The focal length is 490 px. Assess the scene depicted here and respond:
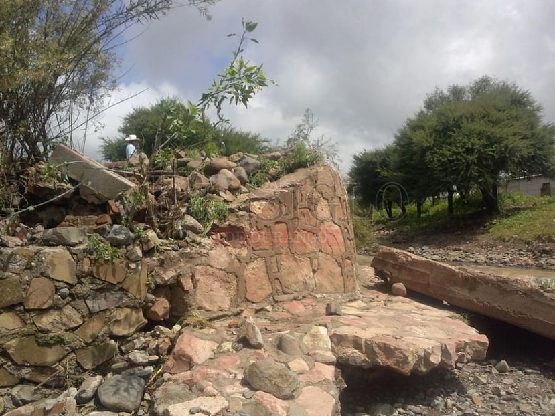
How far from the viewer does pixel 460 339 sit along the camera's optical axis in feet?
13.4

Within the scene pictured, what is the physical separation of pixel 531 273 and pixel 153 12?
9626 millimetres

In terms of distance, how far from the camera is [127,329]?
11.5ft

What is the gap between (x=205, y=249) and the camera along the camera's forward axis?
13.1 ft

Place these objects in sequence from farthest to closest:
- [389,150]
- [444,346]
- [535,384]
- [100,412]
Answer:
[389,150], [535,384], [444,346], [100,412]

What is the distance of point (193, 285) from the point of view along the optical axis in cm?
385

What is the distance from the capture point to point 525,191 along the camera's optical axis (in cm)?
2426

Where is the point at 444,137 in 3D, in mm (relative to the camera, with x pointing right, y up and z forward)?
(5730, 2428, 16846)

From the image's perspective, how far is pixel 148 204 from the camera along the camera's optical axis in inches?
156

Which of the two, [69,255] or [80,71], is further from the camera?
[80,71]

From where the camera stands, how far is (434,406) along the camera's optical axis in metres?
4.00

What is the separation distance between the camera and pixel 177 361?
3231 mm

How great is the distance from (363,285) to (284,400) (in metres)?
3.16

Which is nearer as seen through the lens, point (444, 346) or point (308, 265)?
point (444, 346)

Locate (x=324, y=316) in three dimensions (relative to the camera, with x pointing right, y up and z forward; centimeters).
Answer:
(40, -93, 421)

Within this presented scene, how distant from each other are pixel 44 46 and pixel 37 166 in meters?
1.07

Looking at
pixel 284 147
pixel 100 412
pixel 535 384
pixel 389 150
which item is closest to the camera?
pixel 100 412

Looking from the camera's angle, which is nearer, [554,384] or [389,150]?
[554,384]

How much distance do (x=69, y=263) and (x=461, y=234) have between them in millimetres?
15002

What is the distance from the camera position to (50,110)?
15.5 ft

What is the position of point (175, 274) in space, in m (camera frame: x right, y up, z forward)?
(-0.78, -0.51, 3.75)

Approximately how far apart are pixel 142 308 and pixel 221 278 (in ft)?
2.27

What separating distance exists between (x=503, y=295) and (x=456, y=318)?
0.59m
